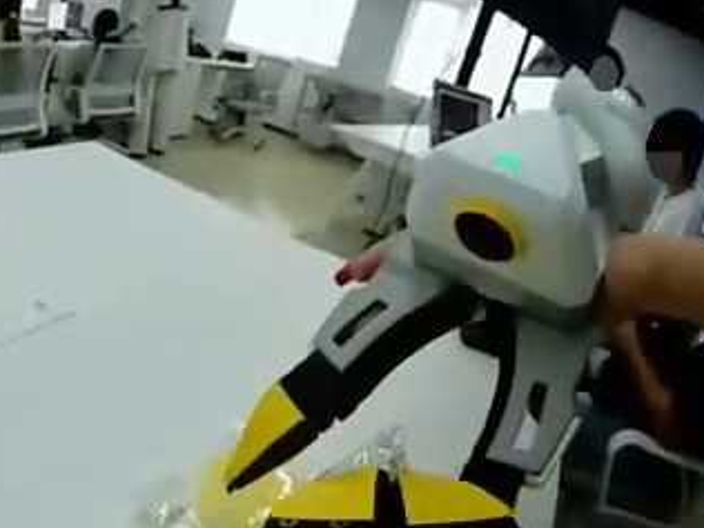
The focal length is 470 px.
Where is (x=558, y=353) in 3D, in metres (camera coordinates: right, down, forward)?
(0.076, 0.034, 0.162)

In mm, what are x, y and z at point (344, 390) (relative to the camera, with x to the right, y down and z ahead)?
(-4, 50, 183)

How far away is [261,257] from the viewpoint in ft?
2.477

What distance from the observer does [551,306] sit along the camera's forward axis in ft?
0.524

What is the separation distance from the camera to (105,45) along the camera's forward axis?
2.416 metres

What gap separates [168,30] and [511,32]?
317.1 cm

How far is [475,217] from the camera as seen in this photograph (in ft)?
0.468

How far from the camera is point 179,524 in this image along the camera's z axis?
1.003ft

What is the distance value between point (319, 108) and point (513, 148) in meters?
4.972

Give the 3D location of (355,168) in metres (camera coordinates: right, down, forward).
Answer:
(0.029, -0.987, 4.807)

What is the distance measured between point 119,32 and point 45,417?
9.685ft

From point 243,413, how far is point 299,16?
5.291 metres

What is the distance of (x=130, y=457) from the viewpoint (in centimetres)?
34.6

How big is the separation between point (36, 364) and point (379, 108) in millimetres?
4665

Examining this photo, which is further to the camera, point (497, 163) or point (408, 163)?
point (408, 163)

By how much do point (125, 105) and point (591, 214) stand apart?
3.374 metres

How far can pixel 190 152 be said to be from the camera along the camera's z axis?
3.800 metres

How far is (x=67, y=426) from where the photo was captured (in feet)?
1.137

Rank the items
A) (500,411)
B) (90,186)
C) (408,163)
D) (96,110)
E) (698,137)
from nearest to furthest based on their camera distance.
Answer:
(500,411), (90,186), (698,137), (408,163), (96,110)

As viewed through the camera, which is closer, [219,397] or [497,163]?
[497,163]

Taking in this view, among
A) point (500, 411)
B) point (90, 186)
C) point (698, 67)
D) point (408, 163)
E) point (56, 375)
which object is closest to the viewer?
point (500, 411)

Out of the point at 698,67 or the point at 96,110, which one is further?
the point at 698,67

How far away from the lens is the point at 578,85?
147 millimetres
